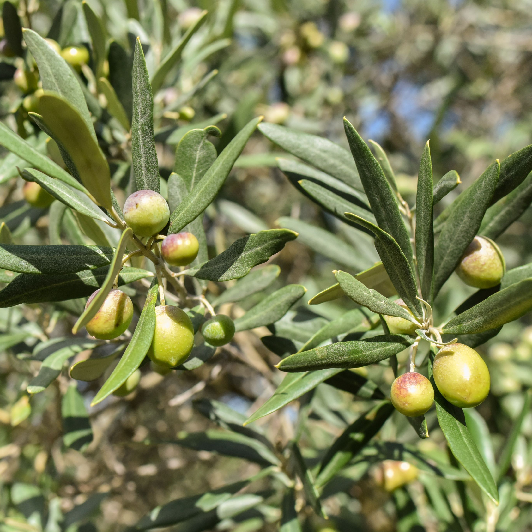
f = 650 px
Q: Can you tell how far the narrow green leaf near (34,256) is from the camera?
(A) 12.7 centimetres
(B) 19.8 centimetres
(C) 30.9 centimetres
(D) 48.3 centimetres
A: B
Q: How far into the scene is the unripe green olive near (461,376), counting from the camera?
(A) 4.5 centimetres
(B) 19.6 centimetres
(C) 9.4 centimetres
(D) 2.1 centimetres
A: B
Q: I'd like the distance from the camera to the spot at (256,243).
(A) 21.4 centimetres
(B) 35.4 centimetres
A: A
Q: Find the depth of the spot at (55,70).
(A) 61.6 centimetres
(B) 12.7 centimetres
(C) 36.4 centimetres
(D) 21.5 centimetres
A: D
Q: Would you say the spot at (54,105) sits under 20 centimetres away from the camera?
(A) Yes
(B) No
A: A
